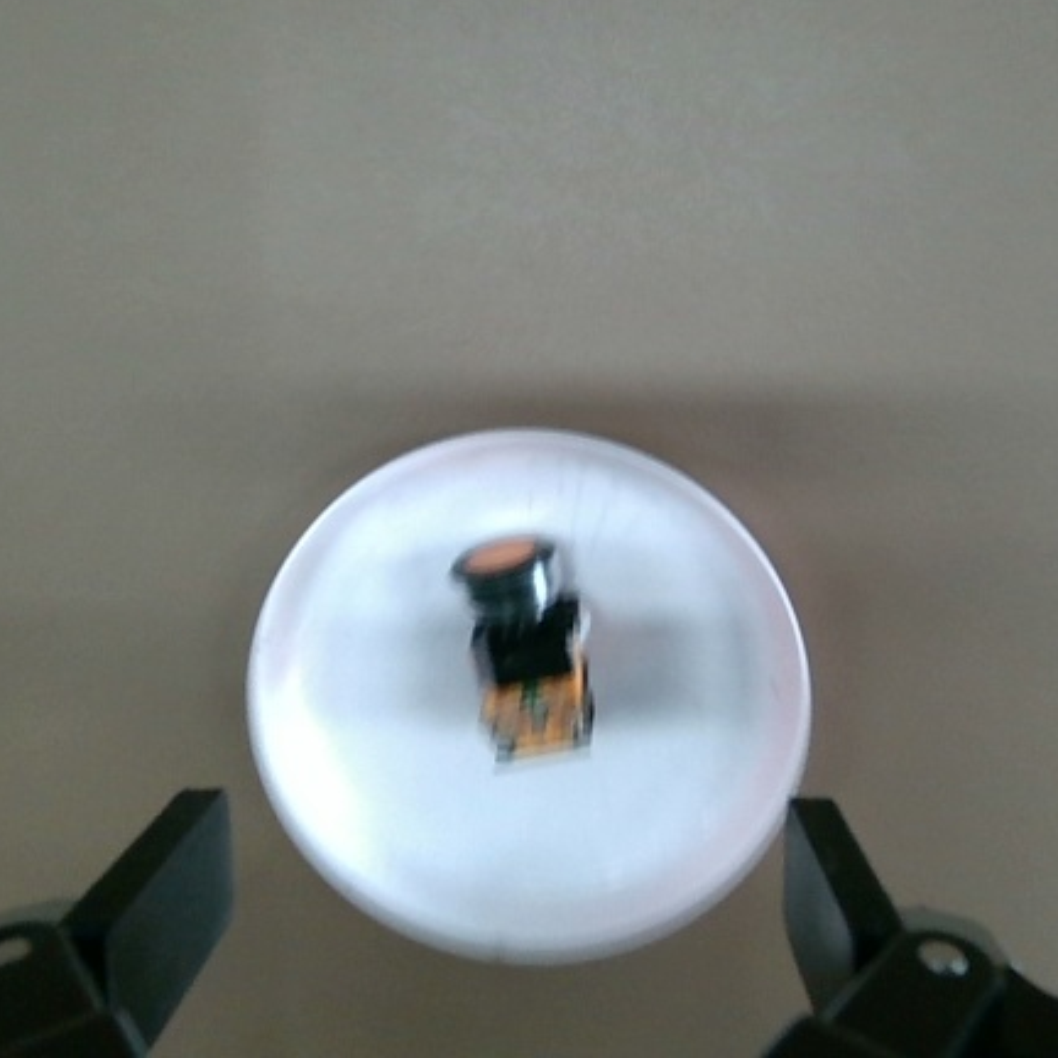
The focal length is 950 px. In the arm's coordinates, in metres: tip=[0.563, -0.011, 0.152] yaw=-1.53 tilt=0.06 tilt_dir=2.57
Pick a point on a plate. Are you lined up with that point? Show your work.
Plate: pixel (356, 811)
Spot straight below the gripper: (556, 589)
Gap right in the image ≈ -0.074 m
Gap up in the image ≈ -0.087 m
Image right, in the arm's axes = (cos(yaw), sin(yaw)) = (cos(-1.53), sin(-1.53)) = (0.041, -0.999)
Image up, in the arm's axes = (-sin(yaw), cos(yaw)) = (0.999, 0.041)
Move = gap right * image right + gap up * image up = -0.074 * (0.041, -0.999) + (-0.087) * (0.999, 0.041) = (-0.090, 0.070) m
New position = tip + move = (0.563, -0.011) + (-0.090, 0.070) = (0.473, 0.059) m
Length of the move = sqrt((-0.090)^2 + 0.070^2) = 0.114 m
Lined up (within 0.02 m)? 0.114 >= 0.02, so no
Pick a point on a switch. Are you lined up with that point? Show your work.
Switch: pixel (525, 655)
Spot straight below the gripper: (556, 589)
Gap right in the image ≈ -0.010 m
Gap up in the image ≈ -0.020 m
Image right, in the arm's axes = (cos(yaw), sin(yaw)) = (cos(-1.53), sin(-1.53)) = (0.041, -0.999)
Image up, in the arm's axes = (-sin(yaw), cos(yaw)) = (0.999, 0.041)
Move = gap right * image right + gap up * image up = -0.010 * (0.041, -0.999) + (-0.020) * (0.999, 0.041) = (-0.020, 0.009) m
New position = tip + move = (0.563, -0.011) + (-0.020, 0.009) = (0.543, -0.002) m
Length of the move = sqrt((-0.020)^2 + 0.009^2) = 0.022 m
Lined up (within 0.02 m)? 0.022 >= 0.02, so no
